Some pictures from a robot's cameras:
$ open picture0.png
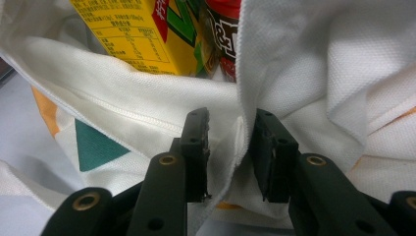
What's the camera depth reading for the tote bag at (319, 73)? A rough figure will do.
4 inches
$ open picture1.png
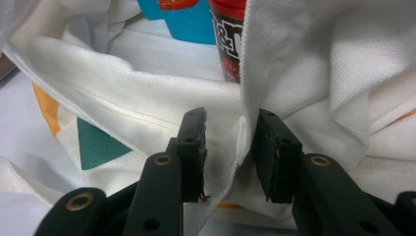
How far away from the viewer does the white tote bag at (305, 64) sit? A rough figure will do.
3 inches
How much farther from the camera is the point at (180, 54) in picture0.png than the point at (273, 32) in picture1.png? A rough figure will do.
2 inches
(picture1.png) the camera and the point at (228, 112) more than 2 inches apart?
yes
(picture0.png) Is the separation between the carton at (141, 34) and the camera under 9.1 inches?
yes
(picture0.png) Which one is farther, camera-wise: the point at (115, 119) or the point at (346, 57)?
the point at (115, 119)
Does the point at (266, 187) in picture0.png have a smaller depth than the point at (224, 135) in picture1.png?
yes
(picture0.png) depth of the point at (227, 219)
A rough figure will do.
4 inches
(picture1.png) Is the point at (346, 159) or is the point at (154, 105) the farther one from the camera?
the point at (154, 105)
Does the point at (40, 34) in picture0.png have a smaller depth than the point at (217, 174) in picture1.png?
no
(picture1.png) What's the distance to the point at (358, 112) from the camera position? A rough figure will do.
3 inches
